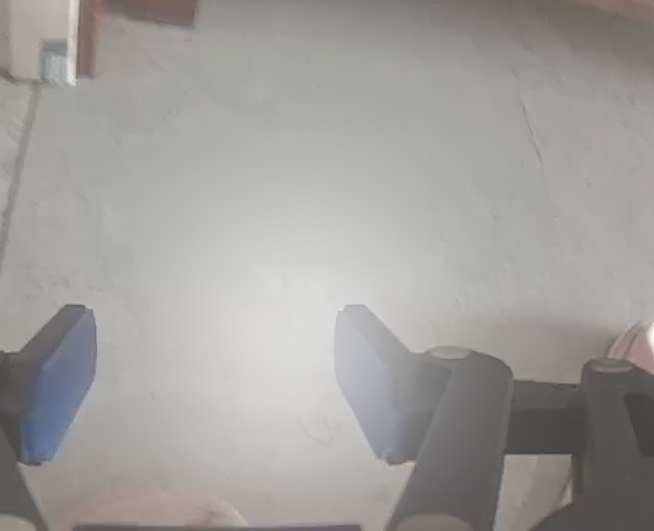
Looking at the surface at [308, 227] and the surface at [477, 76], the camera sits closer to the surface at [308, 227].
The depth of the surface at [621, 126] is 51.8 cm.
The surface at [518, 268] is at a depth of 43.2 cm.
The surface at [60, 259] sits 34.9 cm from the camera.
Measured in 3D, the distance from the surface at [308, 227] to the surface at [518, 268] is 12.9 cm.
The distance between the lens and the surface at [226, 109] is 41.9 cm.
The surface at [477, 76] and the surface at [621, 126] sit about 12.1 cm from each other.
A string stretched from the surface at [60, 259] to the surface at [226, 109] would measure 13.4 cm.
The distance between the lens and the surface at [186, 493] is 31.8 cm.
